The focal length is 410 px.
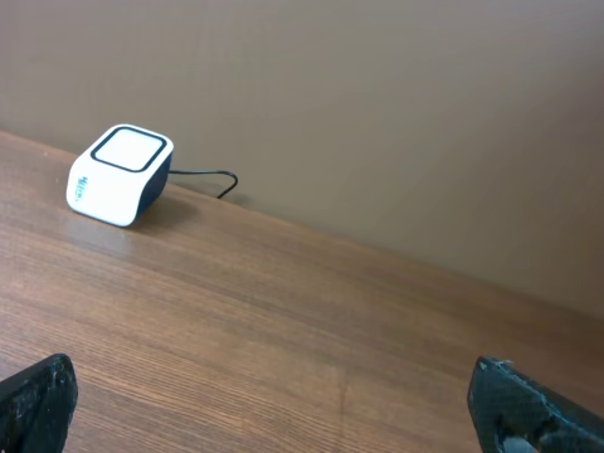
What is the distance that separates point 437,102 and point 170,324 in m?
0.449

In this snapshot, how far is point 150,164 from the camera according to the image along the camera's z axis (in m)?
0.487

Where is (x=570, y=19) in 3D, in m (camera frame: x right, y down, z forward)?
(0.330, -0.256, 0.524)

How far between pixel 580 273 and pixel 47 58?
0.875 meters

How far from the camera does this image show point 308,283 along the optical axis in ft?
1.629

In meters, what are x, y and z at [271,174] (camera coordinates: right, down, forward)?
(-0.049, -0.080, 0.627)

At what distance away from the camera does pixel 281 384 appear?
1.117ft

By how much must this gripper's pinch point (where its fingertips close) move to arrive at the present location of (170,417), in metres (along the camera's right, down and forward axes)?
(-0.086, 0.099, 0.185)

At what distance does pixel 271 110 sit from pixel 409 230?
0.281 meters

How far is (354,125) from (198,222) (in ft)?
0.851

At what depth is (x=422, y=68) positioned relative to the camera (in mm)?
555

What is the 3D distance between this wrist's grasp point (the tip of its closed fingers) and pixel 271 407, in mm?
248

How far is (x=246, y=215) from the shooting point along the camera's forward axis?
607mm

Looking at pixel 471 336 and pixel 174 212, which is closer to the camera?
pixel 471 336

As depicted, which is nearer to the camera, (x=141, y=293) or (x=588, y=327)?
(x=141, y=293)

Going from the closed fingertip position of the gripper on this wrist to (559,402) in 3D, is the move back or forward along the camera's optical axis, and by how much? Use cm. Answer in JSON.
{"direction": "back", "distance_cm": 2.1}

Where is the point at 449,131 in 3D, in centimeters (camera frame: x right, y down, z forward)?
(20.5, -13.3, 58.5)

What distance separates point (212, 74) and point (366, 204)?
29.8 centimetres

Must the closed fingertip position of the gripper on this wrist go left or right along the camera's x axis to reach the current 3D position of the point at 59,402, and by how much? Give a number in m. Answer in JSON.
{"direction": "left", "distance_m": 0.045}

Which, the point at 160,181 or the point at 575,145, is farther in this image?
the point at 575,145

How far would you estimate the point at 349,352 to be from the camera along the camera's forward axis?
0.406 metres

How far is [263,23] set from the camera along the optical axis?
1.781 feet

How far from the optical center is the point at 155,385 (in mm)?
298

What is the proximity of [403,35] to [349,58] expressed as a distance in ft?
0.241

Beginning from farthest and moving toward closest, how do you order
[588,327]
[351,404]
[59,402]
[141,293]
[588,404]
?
[588,327] → [588,404] → [141,293] → [351,404] → [59,402]

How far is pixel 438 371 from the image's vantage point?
42.6 cm

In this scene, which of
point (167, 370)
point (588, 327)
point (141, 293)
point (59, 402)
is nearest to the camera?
point (59, 402)
